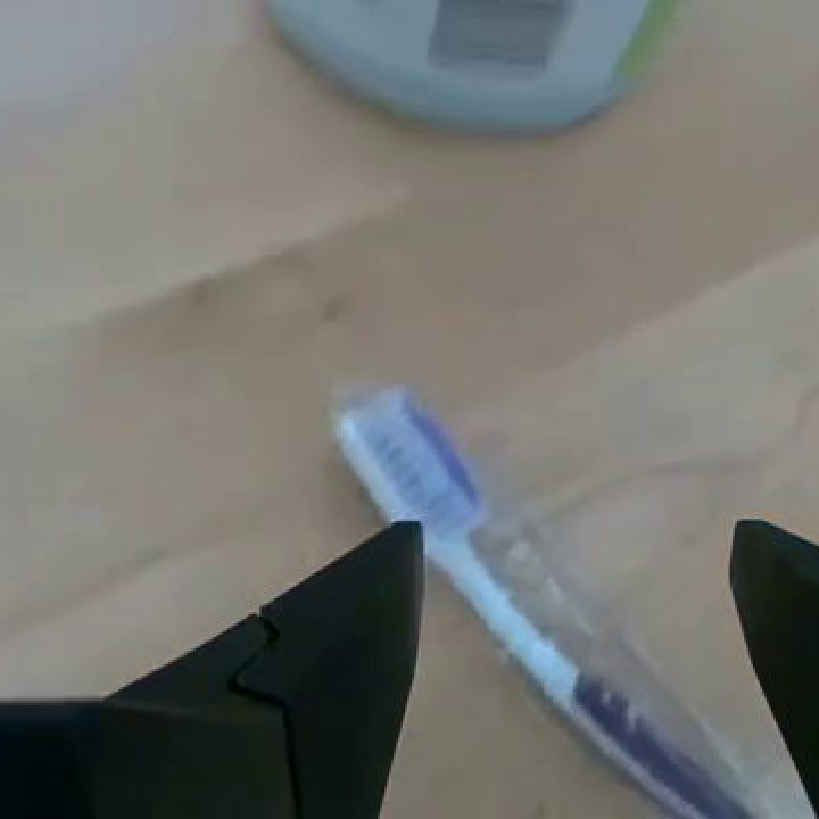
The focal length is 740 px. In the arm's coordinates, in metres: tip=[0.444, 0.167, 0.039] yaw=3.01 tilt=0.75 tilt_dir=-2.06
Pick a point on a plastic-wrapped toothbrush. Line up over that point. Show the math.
Plastic-wrapped toothbrush: pixel (412, 469)
Where the gripper would land: (502, 575)
Offset right in the image ≈ -0.020 m
Offset up in the image ≈ 0.016 m
Image right, in the arm's axes = (cos(yaw), sin(yaw)) = (cos(3.01), sin(3.01)) = (-0.991, 0.131)
Image up, in the arm's axes = (-sin(yaw), cos(yaw)) = (-0.131, -0.991)
Move = offset right * image right + offset up * image up = -0.020 * (-0.991, 0.131) + 0.016 * (-0.131, -0.991) = (0.018, -0.018) m
Goal = tip + move = (0.444, 0.167) + (0.018, -0.018) = (0.462, 0.149) m
Length of the move = sqrt(0.018^2 + (-0.018)^2) = 0.025 m
Already lined up (within 0.02 m)? 0.025 >= 0.02, so no
